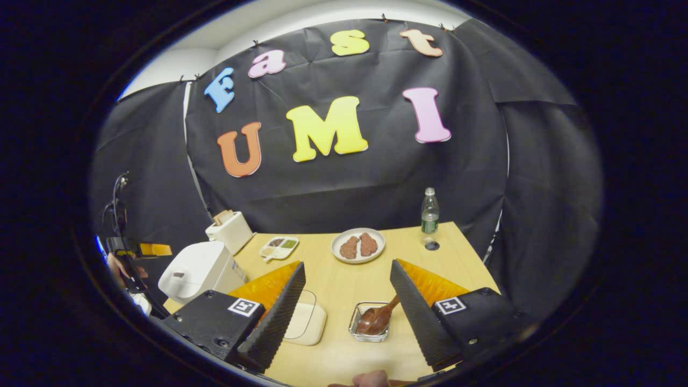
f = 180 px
Looking at this photo, is the spot at (412, 249) or the brown wooden spoon at (379, 318) farther from where the picture was taken? spot at (412, 249)
Depth check: is the spot at (404, 189) in front of the wooden table at (349, 279) from the camera's point of view? Answer yes or no. no
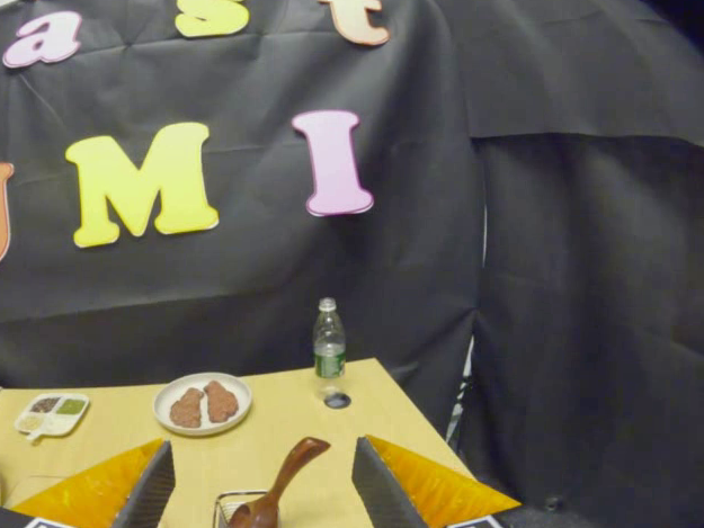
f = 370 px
Looking at this photo, is the spot at (393, 511) or the spot at (430, 372) farther from where the picture was taken? spot at (430, 372)
Depth check: is the small bottle at (330, 342) in front of the wooden spoon at (277, 489) from the camera's point of view? Answer yes or no. no
